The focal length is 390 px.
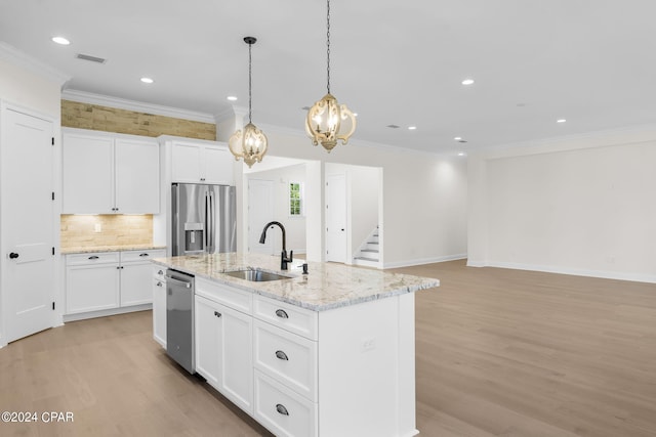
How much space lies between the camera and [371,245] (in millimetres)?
10297

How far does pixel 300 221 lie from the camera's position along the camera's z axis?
12.4 metres

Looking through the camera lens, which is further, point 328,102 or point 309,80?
point 309,80

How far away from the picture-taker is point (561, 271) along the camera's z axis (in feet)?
27.7

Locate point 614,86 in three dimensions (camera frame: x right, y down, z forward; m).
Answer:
(3.68, -1.70, 5.07)

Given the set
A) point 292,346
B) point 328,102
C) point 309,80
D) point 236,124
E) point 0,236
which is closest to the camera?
point 292,346

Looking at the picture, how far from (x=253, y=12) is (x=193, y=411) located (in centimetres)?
305

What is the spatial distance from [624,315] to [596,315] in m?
0.36

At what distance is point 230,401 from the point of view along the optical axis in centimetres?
281

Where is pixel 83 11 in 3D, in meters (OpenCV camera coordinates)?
(-1.97, -1.67, 3.19)

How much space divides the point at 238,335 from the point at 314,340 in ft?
2.62

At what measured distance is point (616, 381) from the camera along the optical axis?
3.09 m

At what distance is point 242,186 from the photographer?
6152mm

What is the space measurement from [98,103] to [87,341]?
3.20 metres

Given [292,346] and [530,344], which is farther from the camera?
[530,344]

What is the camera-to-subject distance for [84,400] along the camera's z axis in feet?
9.29

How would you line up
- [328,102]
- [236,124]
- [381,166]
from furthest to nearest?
[381,166] > [236,124] > [328,102]

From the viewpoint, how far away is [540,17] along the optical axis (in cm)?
331

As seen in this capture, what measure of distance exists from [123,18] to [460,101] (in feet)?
14.5

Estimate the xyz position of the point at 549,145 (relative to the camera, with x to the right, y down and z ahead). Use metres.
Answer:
(4.78, -1.57, 8.50)

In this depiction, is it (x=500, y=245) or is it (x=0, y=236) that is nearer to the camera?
(x=0, y=236)

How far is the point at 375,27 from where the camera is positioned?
3.46 m

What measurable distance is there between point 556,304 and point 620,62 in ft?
10.7
